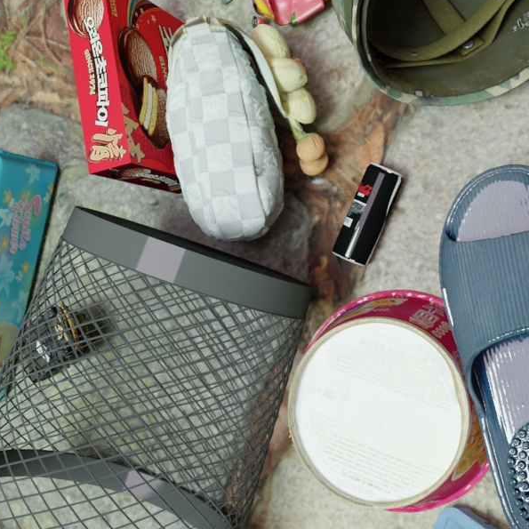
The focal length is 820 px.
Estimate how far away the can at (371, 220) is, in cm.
66.5
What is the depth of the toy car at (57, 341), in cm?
72.6
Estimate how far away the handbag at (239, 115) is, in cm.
66.0
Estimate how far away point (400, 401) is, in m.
0.586
